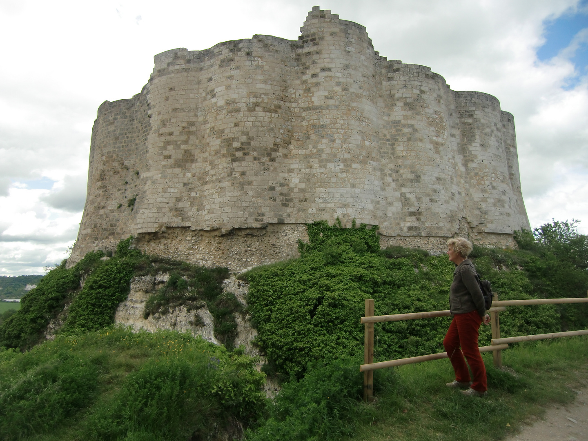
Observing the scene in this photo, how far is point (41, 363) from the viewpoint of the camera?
654 centimetres

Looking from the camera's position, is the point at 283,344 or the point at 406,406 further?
the point at 283,344

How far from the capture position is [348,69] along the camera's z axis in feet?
45.5

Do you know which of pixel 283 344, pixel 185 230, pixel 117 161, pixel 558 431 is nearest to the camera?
pixel 558 431

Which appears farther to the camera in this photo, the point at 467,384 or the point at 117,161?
the point at 117,161

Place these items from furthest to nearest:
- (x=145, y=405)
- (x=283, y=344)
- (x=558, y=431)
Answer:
(x=283, y=344)
(x=145, y=405)
(x=558, y=431)

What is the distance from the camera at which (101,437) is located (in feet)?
17.1

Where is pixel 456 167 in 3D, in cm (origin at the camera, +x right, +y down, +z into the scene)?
(690, -224, 1606)

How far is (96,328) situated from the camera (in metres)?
11.7

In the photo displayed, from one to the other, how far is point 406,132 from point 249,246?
7491 millimetres

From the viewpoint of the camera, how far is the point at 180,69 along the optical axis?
14758 millimetres

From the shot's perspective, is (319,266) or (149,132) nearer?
(319,266)

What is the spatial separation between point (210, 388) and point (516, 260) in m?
11.9

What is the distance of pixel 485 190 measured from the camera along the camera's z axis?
1631 cm

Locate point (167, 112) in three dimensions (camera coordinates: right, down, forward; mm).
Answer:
(-4873, -4167, 14562)

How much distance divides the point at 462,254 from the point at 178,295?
8675mm

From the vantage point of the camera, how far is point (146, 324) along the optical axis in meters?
11.3

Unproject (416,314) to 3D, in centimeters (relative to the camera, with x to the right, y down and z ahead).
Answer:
(174, 133, 536)

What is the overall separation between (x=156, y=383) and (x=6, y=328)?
10641 mm

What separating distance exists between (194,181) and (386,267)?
7417 millimetres

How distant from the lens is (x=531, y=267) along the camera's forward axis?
43.4ft

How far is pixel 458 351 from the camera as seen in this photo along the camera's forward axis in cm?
505

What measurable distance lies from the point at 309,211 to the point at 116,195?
8356 millimetres
